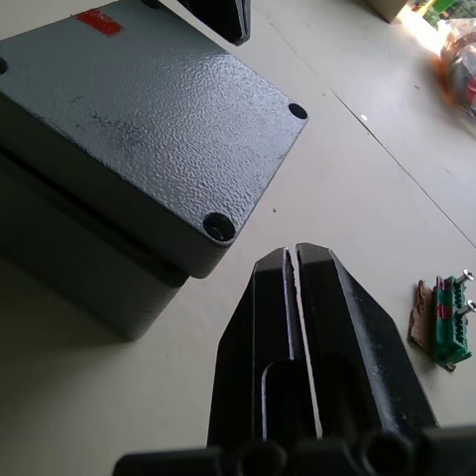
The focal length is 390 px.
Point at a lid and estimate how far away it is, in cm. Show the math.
Pixel: (129, 119)
Edge pixels: (22, 33), (257, 200)
Size in the image = √((257 − 22)² + (200 − 33)²) = 288 px
Physical size ≈ 6.9 cm
Distance from the camera = focal length × physical size / size in the image = 390 × 6.9 / 288 = 9.3 cm
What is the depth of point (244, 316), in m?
0.080
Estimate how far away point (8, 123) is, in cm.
8.4
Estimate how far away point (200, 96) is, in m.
0.111
